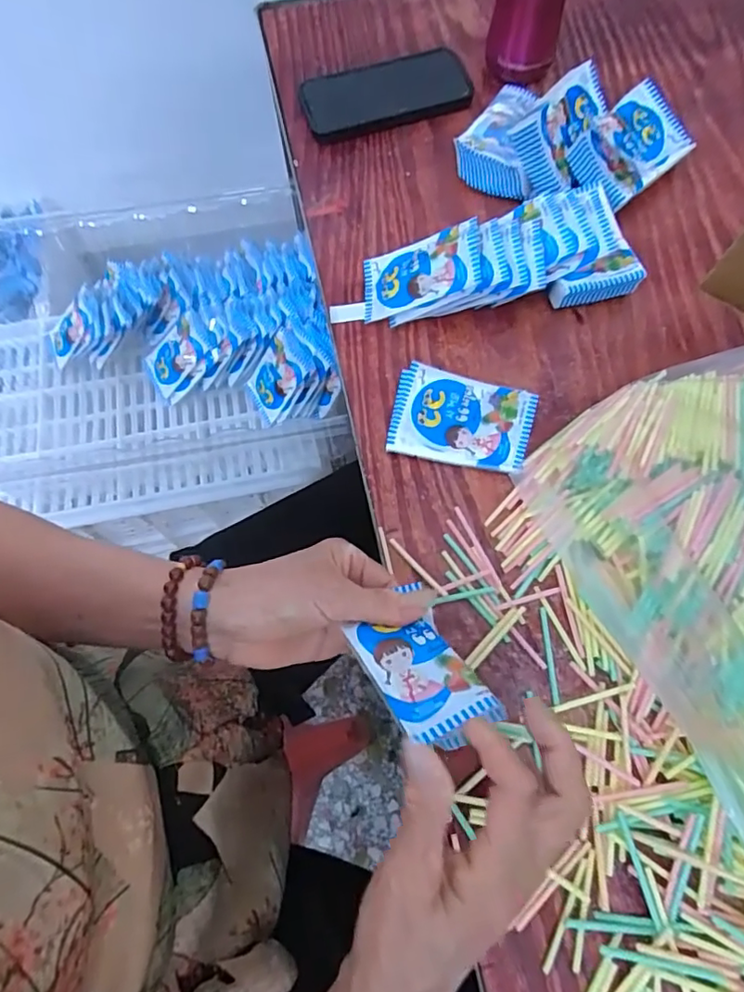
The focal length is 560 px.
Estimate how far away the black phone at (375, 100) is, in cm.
56.0
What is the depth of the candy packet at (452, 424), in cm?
43.7
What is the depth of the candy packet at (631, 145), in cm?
50.2
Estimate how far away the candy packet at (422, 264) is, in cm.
46.6
